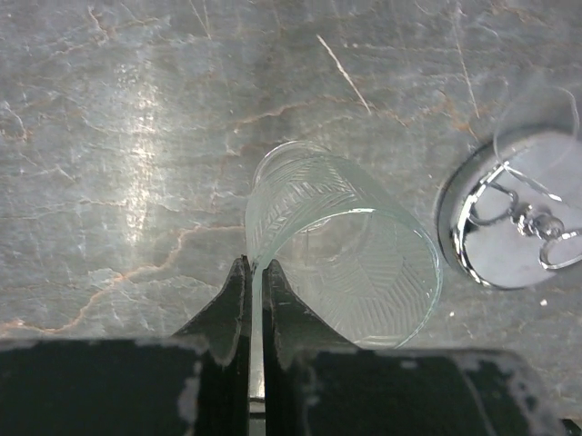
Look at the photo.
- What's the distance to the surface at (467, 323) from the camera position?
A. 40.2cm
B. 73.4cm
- A. 40.2cm
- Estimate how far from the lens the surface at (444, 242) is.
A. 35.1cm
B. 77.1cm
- A. 35.1cm
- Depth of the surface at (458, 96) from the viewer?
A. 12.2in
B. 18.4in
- A. 12.2in
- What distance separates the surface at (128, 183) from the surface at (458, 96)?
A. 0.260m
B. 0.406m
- A. 0.260m
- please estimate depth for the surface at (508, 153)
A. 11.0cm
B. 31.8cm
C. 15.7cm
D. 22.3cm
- B. 31.8cm
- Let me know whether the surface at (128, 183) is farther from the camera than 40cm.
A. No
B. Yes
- A. No
